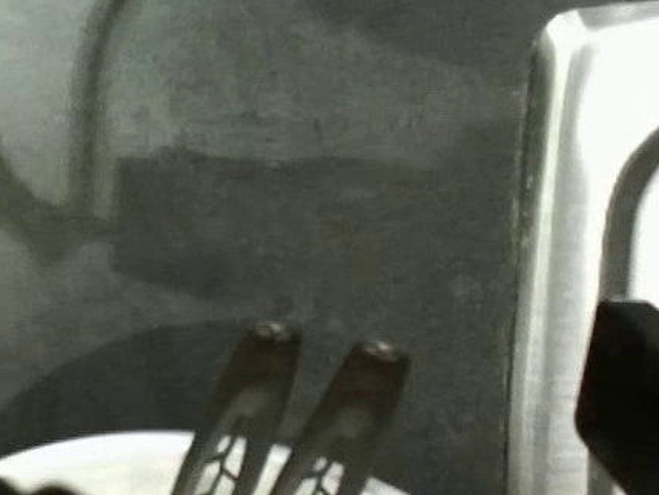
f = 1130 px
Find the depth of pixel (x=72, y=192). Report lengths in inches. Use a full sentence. Pixel (x=72, y=192) lies at roughly 10.3 inches from the camera.
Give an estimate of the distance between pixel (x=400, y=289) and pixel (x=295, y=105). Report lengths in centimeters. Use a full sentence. The direct distance between pixel (x=400, y=289) and pixel (x=295, y=105) works out to 5.1 centimeters.
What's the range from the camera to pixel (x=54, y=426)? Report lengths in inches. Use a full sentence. Pixel (x=54, y=426) is at a depth of 10.9 inches.
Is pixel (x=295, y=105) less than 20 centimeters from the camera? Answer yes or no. no
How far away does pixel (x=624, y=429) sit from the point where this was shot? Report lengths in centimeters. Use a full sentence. The z-distance from the camera to pixel (x=624, y=429) is 16.2 centimeters.
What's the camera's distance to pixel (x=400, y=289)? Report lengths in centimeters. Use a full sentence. Measured from the camera, pixel (x=400, y=289) is 27.9 centimeters away.
